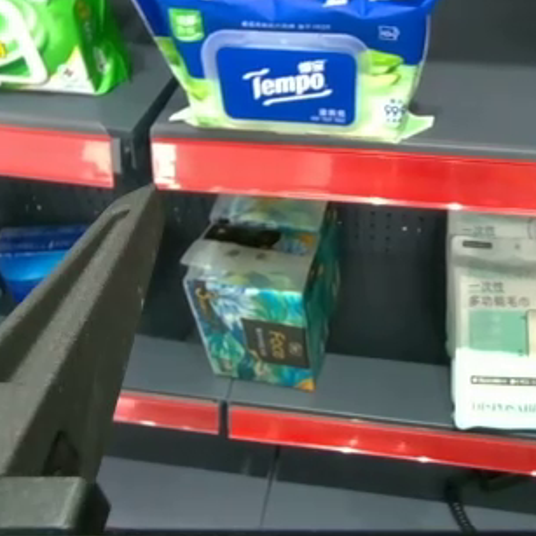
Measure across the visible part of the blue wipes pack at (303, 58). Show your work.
True span ≈ 18.0 cm
Edges: (162, 54), (420, 63)
Span in pixels = √((420 - 162)² + (63 - 54)²) = 258 px
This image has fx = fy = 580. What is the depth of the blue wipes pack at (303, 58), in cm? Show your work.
Depth = focal length × true span / span in pixels = 580 × 18.0 / 258 = 40.5 cm
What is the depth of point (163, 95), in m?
0.475
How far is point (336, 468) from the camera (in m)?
0.985
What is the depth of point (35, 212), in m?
0.830
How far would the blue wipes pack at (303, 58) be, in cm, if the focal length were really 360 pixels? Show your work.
Depth = focal length × true span / span in pixels = 360 × 18.0 / 258 = 25.1 cm
